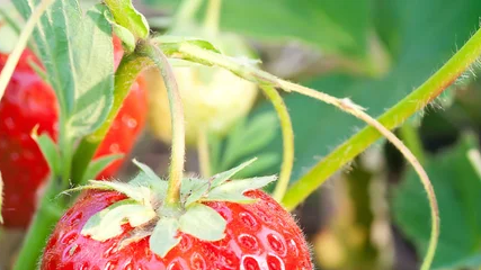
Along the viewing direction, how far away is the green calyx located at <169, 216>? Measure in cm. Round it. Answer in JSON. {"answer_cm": 17}
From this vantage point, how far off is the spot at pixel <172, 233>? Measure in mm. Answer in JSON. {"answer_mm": 172}
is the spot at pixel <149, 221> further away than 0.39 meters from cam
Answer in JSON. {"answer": false}
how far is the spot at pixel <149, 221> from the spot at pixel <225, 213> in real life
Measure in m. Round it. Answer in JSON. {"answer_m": 0.01}
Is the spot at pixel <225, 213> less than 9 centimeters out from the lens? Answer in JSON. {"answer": false}
